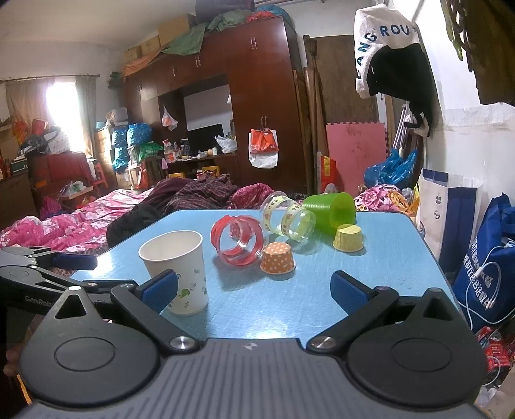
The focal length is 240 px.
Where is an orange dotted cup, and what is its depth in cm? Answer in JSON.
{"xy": [277, 258], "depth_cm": 30.3}
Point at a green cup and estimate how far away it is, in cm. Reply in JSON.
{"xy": [331, 212], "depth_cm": 37.5}
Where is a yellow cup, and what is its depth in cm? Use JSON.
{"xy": [348, 238], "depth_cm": 33.4}
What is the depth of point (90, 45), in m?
2.526
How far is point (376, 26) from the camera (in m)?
0.894
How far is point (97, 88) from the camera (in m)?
2.902
